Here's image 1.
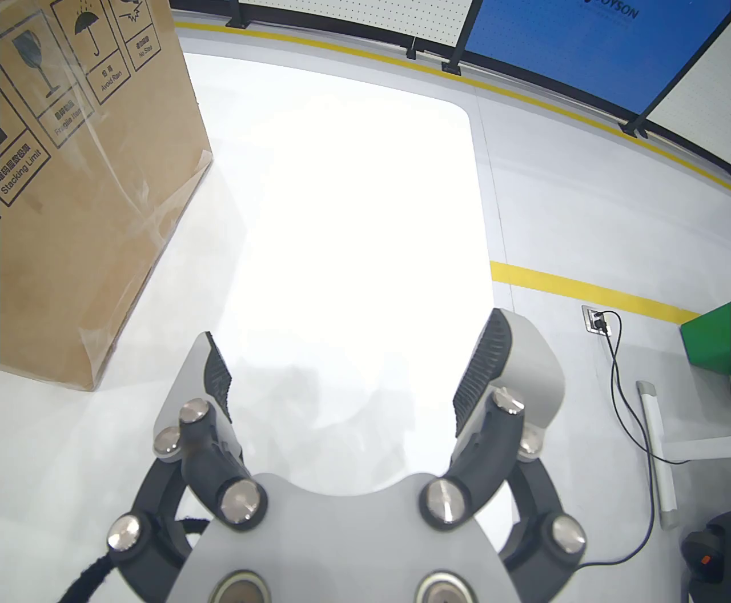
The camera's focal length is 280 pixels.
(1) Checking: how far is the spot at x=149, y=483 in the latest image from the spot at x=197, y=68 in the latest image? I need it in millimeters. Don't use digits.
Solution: four hundred fifty-nine millimetres
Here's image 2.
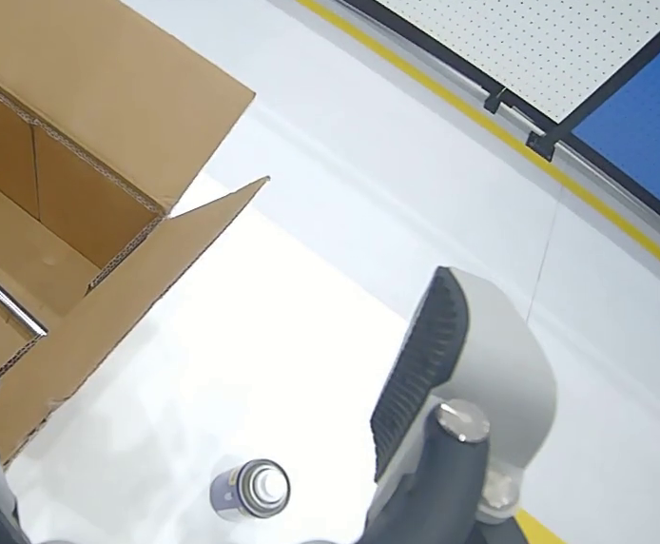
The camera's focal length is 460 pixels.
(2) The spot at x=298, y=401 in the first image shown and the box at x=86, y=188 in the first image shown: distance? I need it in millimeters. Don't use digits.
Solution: one hundred seventy-four millimetres
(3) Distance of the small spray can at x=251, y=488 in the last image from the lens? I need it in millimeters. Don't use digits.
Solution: three hundred forty-eight millimetres
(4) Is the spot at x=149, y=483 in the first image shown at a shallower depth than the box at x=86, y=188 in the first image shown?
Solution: yes
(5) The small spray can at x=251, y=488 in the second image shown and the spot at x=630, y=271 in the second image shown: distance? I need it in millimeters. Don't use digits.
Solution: two thousand one hundred eighty-eight millimetres
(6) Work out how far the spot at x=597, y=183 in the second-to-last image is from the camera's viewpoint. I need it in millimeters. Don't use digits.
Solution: one thousand four hundred seventy-three millimetres
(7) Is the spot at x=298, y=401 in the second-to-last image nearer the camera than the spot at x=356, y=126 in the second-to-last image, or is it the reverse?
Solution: the spot at x=298, y=401 in the second-to-last image
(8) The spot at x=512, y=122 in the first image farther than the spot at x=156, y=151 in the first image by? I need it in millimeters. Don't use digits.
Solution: one thousand three hundred ninety-seven millimetres
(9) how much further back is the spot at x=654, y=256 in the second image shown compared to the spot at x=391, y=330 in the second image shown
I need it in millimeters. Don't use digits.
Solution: one thousand six hundred eighty-three millimetres
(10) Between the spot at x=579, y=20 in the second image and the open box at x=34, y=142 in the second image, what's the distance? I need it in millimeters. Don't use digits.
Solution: two thousand one hundred seventy-two millimetres
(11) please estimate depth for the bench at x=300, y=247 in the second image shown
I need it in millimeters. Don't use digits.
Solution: five hundred ninety-seven millimetres
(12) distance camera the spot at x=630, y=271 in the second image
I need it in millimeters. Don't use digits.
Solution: two thousand one hundred forty-three millimetres
